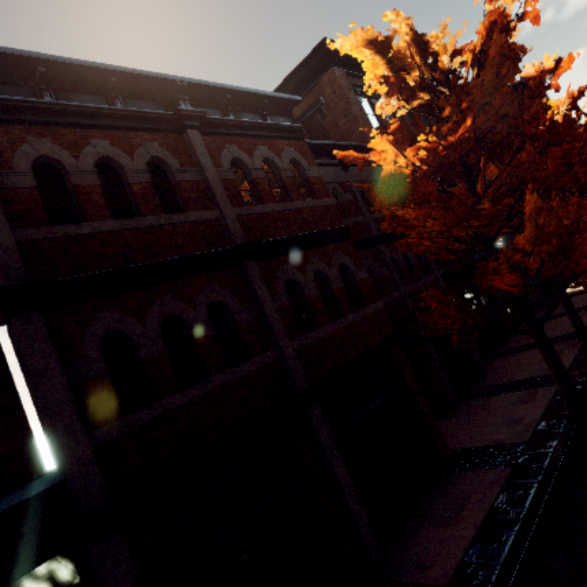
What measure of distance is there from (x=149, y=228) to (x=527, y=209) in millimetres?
7791

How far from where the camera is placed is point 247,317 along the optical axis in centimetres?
773

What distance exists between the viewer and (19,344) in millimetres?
5019

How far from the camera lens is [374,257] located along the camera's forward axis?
15005 mm

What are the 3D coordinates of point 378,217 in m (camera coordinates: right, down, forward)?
(2.92, -2.72, 16.14)

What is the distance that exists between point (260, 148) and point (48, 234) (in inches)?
217

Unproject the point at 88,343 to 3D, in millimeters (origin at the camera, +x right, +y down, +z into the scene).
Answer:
(-2761, 659, 5526)

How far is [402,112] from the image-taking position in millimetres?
11874

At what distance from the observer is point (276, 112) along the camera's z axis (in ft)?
35.7

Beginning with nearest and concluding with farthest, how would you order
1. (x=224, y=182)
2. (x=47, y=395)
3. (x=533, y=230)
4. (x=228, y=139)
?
(x=47, y=395)
(x=224, y=182)
(x=228, y=139)
(x=533, y=230)

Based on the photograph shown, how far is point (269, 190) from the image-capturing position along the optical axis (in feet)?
31.3

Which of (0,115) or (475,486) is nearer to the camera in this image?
(0,115)

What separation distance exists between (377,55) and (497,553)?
408 inches

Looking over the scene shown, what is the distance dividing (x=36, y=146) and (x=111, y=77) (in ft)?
6.81

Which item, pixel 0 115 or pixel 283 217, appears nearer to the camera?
pixel 0 115

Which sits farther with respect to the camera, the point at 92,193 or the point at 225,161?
the point at 225,161

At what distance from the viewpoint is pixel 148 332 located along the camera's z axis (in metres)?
6.22

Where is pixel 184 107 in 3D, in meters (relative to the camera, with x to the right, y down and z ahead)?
(-2.11, -3.57, 8.19)

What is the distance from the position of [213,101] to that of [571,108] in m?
19.1

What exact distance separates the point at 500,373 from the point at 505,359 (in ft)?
6.14

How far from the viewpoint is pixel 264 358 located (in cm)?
756

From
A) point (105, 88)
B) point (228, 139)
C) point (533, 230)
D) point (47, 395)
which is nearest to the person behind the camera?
point (47, 395)

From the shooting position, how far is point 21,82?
614 centimetres
